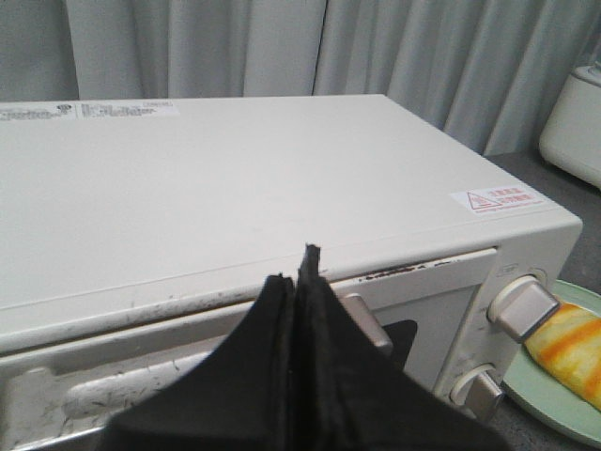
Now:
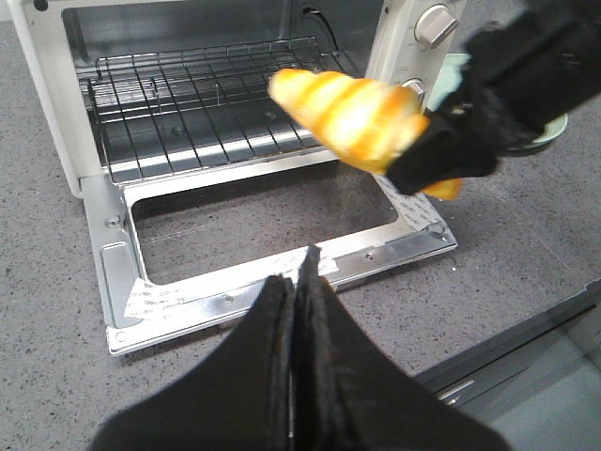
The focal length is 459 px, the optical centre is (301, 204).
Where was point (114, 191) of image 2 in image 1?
out of view
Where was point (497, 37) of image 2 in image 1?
out of view
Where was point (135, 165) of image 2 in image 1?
out of view
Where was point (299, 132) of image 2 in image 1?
hidden
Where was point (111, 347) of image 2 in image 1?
out of view
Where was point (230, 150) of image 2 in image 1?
out of view
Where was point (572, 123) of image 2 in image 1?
out of view
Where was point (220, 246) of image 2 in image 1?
out of view
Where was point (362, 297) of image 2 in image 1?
out of view
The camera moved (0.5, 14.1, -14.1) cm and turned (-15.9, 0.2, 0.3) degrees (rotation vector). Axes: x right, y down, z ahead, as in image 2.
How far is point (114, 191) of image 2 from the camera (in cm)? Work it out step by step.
Same point in image 1: out of view, so can't triangulate
Depth ≈ 38.5 cm
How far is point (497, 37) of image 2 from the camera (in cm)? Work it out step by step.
Same point in image 1: out of view, so can't triangulate
Depth ≈ 25.7 cm
